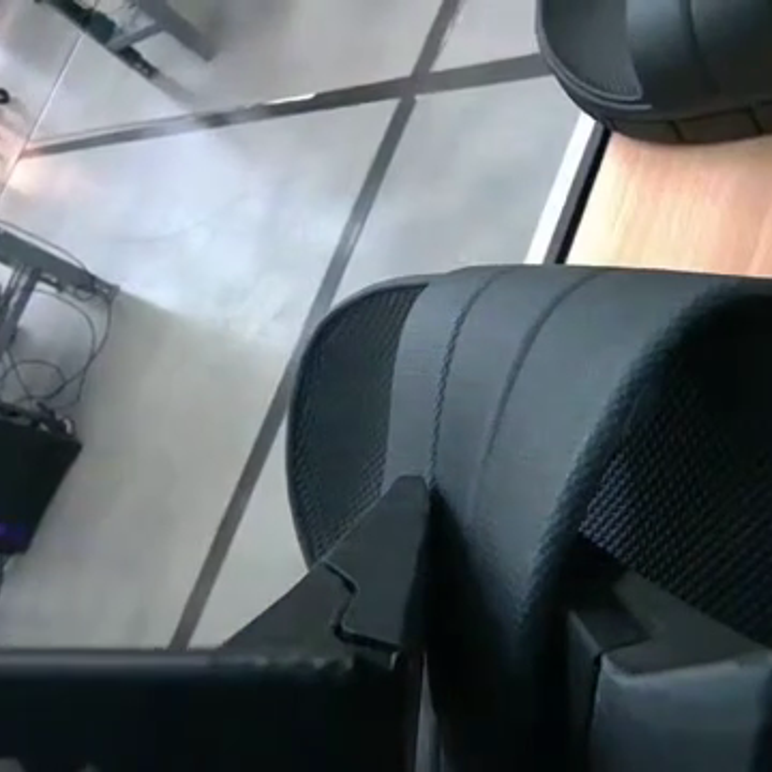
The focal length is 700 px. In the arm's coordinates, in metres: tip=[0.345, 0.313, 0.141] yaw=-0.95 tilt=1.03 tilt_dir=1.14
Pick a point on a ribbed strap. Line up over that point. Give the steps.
Ribbed strap: at (515, 429)
Spot straight below the gripper: (770, 643)
Offset right in the picture ≈ 0.023 m, after correcting for the viewing angle (in raw pixels, the point is left of the landing spot)
Offset up in the picture ≈ 0.000 m
Picture right, in the arm's axes = (cos(yaw), sin(yaw)) = (cos(-0.95), sin(-0.95)) = (0.582, -0.813)
Picture up, in the arm's axes = (-sin(yaw), cos(yaw)) = (0.813, 0.582)
Move = offset right * picture right + offset up * picture up = 0.023 * (0.582, -0.813) + 0.000 * (0.813, 0.582) = (0.013, -0.019) m
Target = tip + move = (0.345, 0.313) + (0.013, -0.019) = (0.358, 0.294) m
Length of the move = sqrt(0.013^2 + (-0.019)^2) = 0.023 m
Already lined up (within 0.02 m)? 0.023 >= 0.02, so no
